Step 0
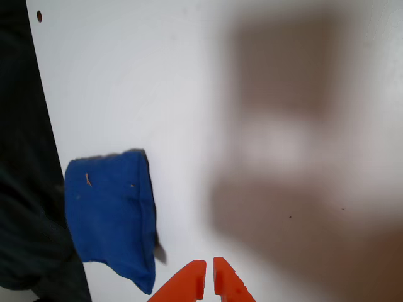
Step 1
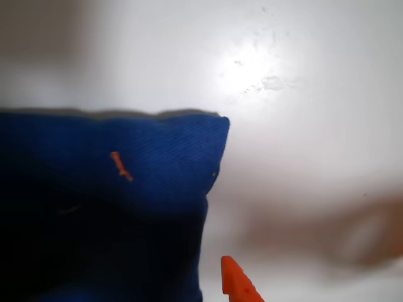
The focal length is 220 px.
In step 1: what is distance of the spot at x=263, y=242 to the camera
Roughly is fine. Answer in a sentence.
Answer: That's 14 centimeters.
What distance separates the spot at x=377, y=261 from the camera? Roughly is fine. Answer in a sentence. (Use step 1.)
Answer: Its depth is about 15 centimeters.
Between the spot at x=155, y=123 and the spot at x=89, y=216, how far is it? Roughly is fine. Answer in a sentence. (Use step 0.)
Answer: I'd say 9 centimeters.
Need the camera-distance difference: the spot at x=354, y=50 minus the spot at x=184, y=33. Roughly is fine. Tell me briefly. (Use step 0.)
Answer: Just about -3 centimeters.
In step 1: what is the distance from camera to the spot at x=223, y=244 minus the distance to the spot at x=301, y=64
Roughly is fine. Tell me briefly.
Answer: 4 centimeters farther.
